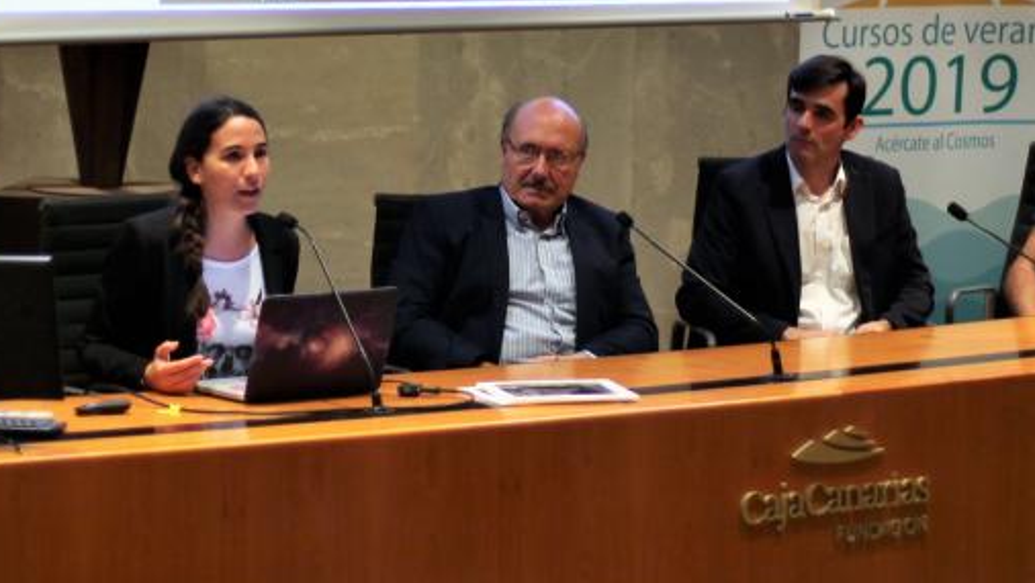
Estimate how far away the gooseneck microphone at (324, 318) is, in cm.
473.0
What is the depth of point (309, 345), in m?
4.684
